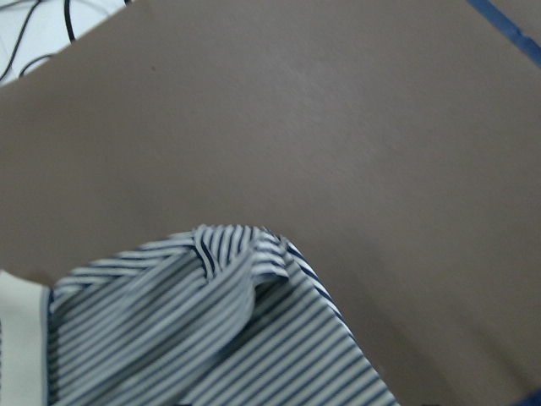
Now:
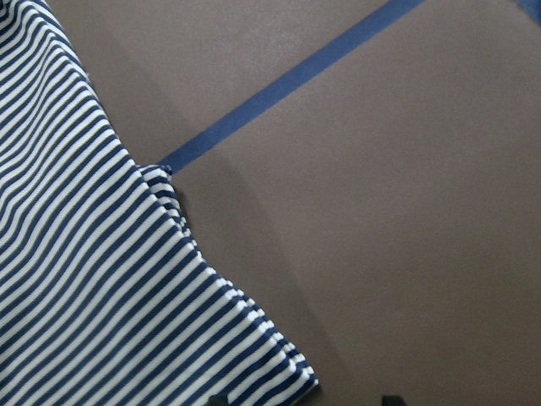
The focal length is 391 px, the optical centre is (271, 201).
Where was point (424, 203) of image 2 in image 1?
out of view
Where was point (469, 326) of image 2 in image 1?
out of view
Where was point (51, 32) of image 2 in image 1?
[329, 310]
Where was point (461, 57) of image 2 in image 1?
out of view
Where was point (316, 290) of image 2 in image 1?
out of view
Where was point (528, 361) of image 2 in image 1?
out of view
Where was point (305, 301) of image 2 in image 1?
out of view
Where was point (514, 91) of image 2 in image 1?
out of view
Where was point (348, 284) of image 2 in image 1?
out of view
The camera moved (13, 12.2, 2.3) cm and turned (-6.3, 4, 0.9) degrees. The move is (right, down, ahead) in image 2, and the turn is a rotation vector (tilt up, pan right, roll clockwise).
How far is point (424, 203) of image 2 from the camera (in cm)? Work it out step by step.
Same point in image 1: out of view, so can't triangulate
Estimated depth ≈ 16.8 cm
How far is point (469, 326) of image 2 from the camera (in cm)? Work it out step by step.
Same point in image 1: out of view, so can't triangulate
Estimated depth ≈ 15.7 cm
